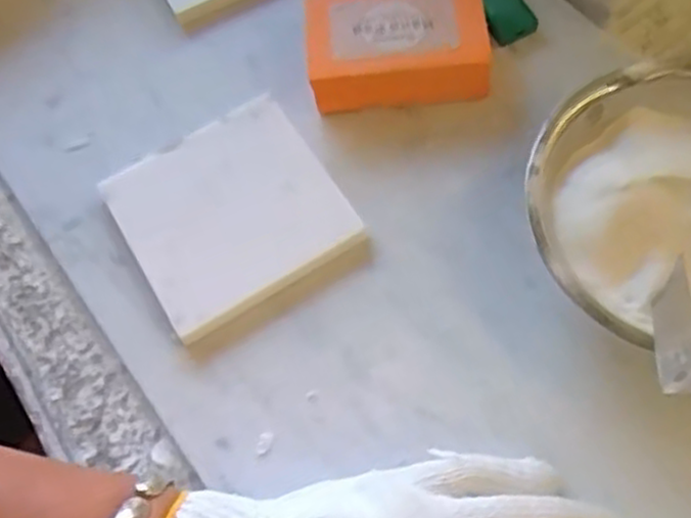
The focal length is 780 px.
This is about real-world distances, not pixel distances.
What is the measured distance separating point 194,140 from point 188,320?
0.101 m

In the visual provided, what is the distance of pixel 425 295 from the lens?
0.366m

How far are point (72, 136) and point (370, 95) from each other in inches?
6.51

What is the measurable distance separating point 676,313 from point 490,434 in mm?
95

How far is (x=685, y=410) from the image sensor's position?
0.336 meters

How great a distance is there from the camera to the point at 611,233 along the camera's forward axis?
13.20 inches

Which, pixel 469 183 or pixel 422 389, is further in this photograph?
pixel 469 183

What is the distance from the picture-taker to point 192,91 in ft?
1.457

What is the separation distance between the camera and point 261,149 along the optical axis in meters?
0.410

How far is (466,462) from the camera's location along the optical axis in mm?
312

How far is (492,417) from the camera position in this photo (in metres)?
0.342

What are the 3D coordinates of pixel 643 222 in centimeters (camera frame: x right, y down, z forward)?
(13.1, -1.6, 33.6)

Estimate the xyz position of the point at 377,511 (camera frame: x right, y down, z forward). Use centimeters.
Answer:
(1.2, 9.4, 29.2)

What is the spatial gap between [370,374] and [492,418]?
0.057 meters

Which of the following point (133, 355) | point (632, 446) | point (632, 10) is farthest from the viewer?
point (632, 10)

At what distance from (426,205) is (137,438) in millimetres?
175

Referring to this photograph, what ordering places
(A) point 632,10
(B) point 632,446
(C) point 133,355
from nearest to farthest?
(B) point 632,446
(C) point 133,355
(A) point 632,10

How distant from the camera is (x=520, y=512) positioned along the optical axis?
29.9cm

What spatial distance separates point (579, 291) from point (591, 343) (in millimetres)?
44

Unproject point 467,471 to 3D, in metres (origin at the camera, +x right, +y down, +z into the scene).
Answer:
(0.049, 0.085, 0.310)

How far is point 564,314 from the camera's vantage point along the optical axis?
359 mm

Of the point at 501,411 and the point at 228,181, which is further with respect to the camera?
the point at 228,181

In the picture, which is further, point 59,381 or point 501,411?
point 59,381
